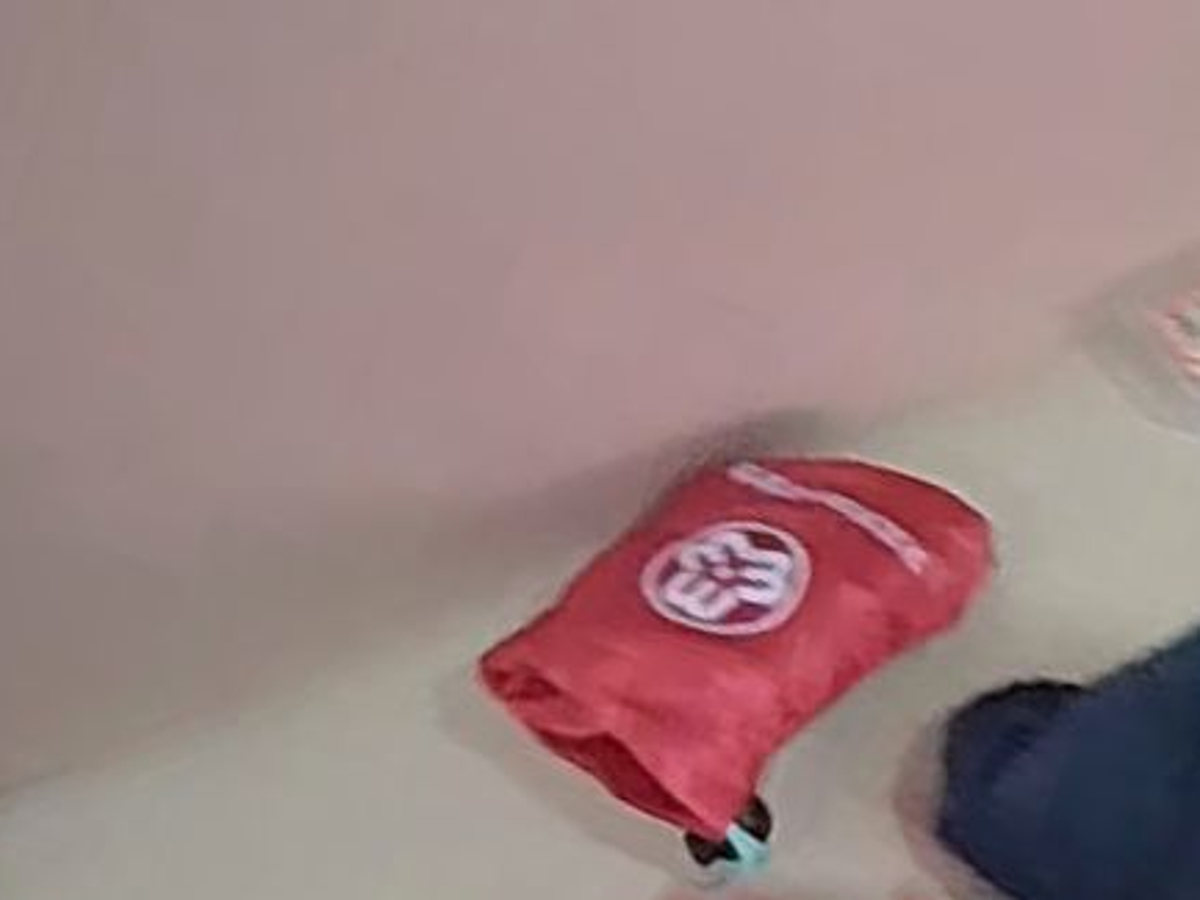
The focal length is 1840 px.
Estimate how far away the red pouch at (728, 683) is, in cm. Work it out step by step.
Endpoints: (879, 465), (612, 797)
Physical span ≈ 11.2 cm
Apparent span = sqrt((879 - 612)^2 + (797 - 465)^2) = 426 px
Distance from the camera = focal length * physical span / apparent span = 1840 * 11.2 / 426 = 48.4 cm
